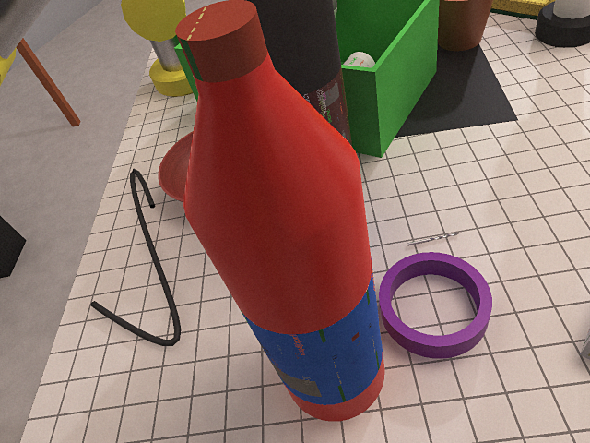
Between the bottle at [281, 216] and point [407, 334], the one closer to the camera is the bottle at [281, 216].
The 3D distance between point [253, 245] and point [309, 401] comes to 7.6 in.
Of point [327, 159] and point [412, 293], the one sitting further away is point [412, 293].
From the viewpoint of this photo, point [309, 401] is 12.9 in away.
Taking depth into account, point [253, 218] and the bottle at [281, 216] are 0.4 in apart.
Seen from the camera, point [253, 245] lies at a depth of 7.2 in.
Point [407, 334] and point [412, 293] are 2.3 in apart.
